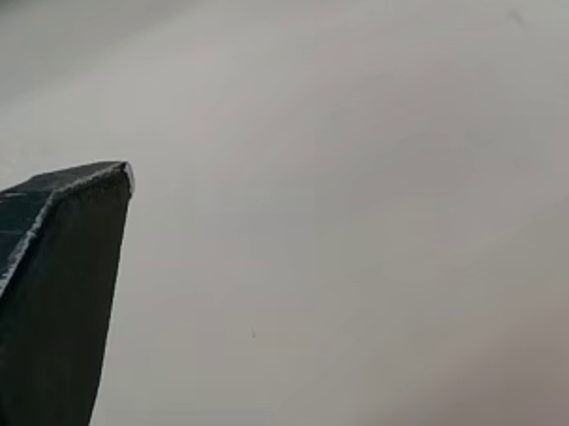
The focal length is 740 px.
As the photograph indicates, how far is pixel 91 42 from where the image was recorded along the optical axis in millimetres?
269

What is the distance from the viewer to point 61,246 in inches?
2.94

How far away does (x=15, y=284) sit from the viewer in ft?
0.21

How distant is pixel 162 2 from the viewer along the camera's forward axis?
0.28 metres

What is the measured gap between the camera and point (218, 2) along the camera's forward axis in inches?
10.80

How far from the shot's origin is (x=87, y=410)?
3.22 inches

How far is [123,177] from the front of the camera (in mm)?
101
